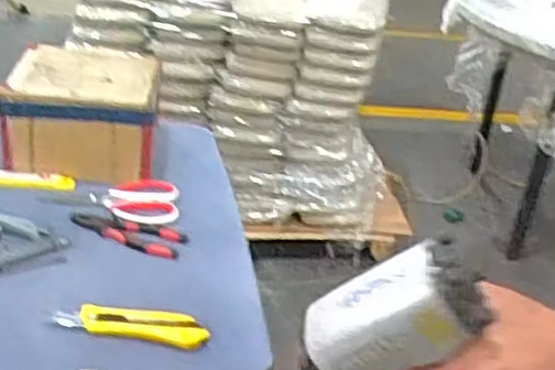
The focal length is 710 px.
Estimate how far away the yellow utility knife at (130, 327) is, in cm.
78.7
